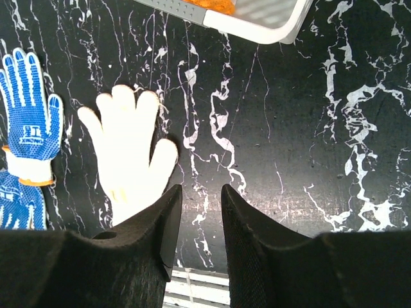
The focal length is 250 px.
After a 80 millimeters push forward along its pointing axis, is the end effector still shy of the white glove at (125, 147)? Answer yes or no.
Yes

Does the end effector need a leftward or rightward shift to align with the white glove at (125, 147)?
Left

